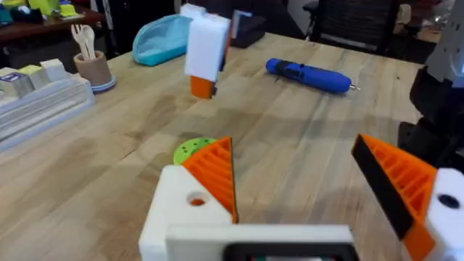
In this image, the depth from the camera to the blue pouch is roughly 0.686m.
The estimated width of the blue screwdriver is 0.046m.
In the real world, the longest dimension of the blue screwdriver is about 0.231m.
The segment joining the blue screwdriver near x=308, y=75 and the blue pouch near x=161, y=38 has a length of 0.384m.
